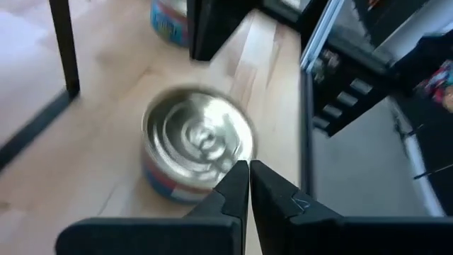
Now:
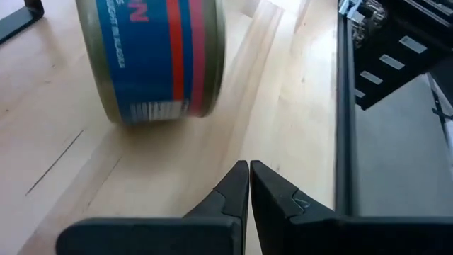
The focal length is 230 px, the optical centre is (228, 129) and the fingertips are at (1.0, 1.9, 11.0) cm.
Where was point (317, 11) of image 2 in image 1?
[283, 67]
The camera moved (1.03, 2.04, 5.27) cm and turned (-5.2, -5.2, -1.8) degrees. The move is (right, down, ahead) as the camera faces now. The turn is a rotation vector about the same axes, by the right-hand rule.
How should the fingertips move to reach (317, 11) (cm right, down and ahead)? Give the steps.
In image 1: (283, 67)
Lens distortion: small
With the camera's turn undone = (283, 67) rotated by (5.2, 5.2, 1.8) degrees = (310, 44)
Parallax in y = 44 − 11 = 33 px
Pixels from centre = 44 − 129 = -85 px
Depth = (focal length × move down − pixels from centre × move ahead) / parallax = (230 × 2.04 − (-85) × 5.27) / 33 = (469.2 − (-447.95)) / 33 = 917.15 / 33 = 27.8 cm
Right of the camera ≈ 10.9 cm
Down from the camera ≈ -14.4 cm
From the fingertips = (right, down, depth) − fingertips = (10.9, -14.4, 27.8) − (1.0, 1.9, 11.0) = (9.9, -16.3, 16.8) cm
Is that point where the fingertips would close? no
